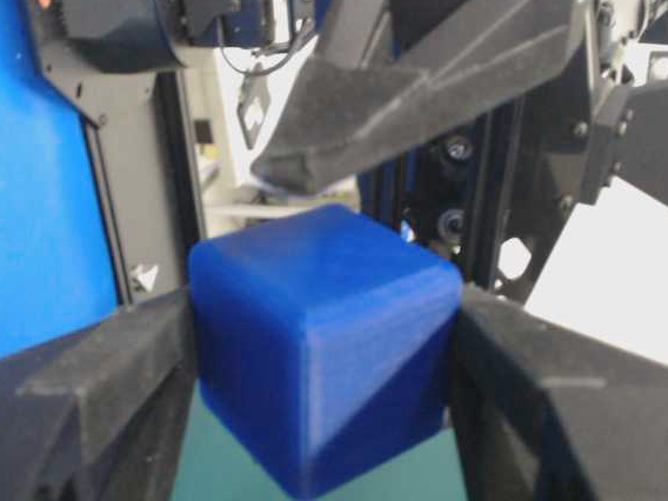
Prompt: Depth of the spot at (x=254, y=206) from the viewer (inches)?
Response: 75.8 inches

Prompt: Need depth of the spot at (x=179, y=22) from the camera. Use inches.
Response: 20.8 inches

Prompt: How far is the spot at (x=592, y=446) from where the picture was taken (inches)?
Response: 3.2 inches

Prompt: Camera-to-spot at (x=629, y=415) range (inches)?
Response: 3.3 inches

